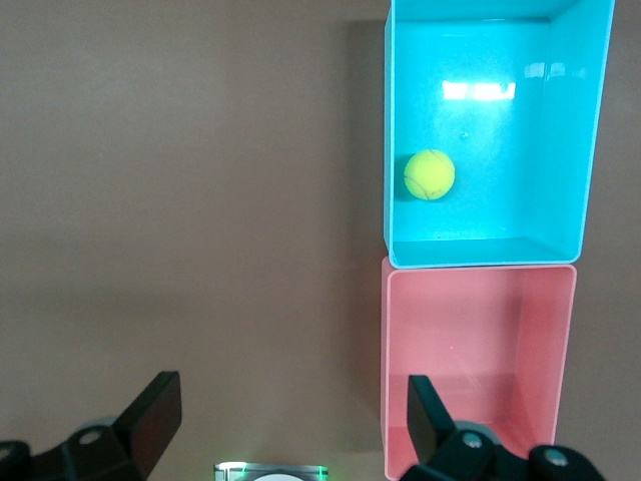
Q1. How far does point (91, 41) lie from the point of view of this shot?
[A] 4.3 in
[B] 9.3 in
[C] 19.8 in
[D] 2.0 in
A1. [C] 19.8 in

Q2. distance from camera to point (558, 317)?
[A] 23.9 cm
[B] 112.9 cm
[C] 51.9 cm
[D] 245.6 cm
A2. [C] 51.9 cm

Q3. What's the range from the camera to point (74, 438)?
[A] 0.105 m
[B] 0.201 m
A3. [A] 0.105 m

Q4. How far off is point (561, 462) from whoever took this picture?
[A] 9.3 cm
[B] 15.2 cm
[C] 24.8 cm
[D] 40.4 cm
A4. [A] 9.3 cm

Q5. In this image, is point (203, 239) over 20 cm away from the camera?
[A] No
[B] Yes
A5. [B] Yes

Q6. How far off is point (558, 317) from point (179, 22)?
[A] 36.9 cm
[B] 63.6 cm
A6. [B] 63.6 cm

